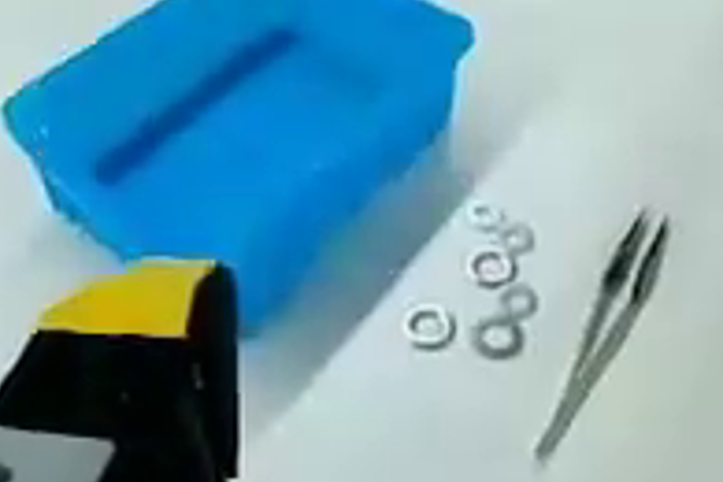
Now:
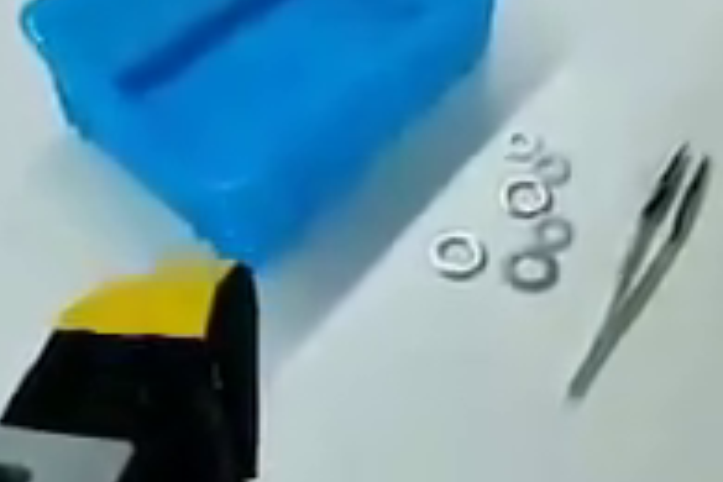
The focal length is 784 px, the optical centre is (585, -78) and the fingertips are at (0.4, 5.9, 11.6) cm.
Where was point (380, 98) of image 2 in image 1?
[348, 174]
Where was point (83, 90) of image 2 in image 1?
[65, 179]
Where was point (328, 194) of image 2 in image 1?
[302, 270]
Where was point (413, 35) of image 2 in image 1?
[377, 112]
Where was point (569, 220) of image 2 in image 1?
[532, 288]
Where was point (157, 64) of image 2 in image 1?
[133, 148]
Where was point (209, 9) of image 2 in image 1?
[181, 92]
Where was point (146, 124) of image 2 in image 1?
[124, 207]
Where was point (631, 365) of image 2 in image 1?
[596, 426]
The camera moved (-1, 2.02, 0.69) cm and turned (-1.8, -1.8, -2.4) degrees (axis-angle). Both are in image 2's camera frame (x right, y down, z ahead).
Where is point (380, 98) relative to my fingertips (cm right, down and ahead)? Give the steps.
In image 1: (348, 174)
Lens distortion: too large to triangulate
Depth ~ 25.7 cm
Right of the camera ~ -7.0 cm
Down from the camera ~ 6.0 cm
From the fingertips = (right, down, depth) - fingertips = (-7.0, 6.0, 25.7) - (0.4, 5.9, 11.6) = (-7.4, 0.1, 14.1) cm
Would closing now pinch that exact spot? no
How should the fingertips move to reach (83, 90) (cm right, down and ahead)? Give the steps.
In image 1: (65, 179)
Lens distortion: too large to triangulate
Depth ~ 20.8 cm
Right of the camera ~ -16.0 cm
Down from the camera ~ 5.4 cm
From the fingertips = (right, down, depth) - fingertips = (-16.0, 5.4, 20.8) - (0.4, 5.9, 11.6) = (-16.4, -0.5, 9.2) cm
Would closing now pinch that exact spot? no
